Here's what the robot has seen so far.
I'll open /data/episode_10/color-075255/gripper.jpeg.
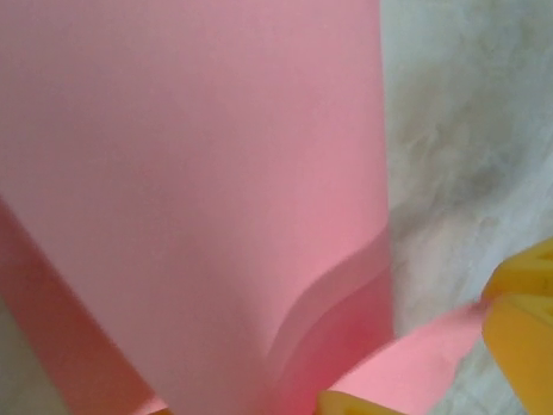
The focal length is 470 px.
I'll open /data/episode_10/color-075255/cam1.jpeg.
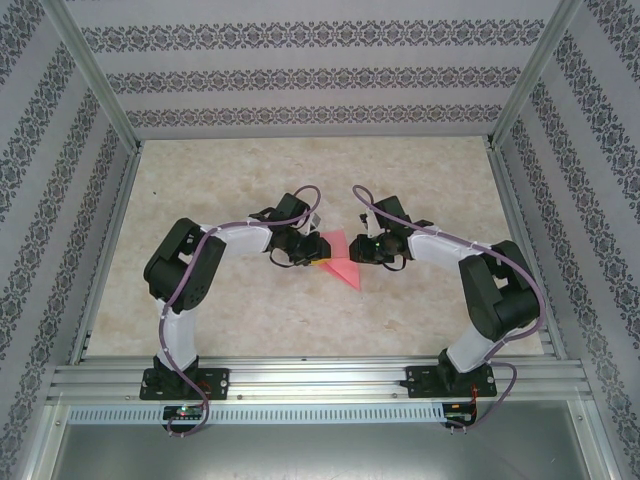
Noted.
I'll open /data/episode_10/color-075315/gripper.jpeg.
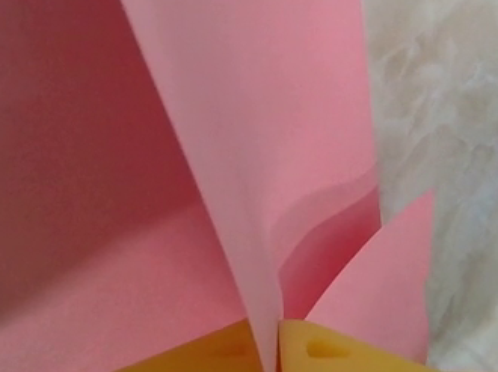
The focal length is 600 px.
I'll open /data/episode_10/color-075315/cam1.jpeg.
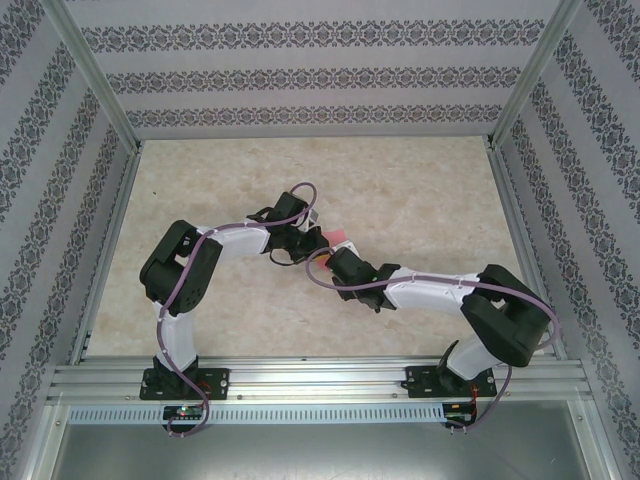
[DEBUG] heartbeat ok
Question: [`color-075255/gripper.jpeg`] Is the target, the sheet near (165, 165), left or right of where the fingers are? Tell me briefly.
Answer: Left, I think.

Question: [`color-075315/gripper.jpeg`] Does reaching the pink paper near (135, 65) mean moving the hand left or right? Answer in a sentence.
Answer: I'm going with left.

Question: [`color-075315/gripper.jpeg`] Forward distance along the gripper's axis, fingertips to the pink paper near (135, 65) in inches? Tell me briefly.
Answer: 0.8 inches in the pointing direction.

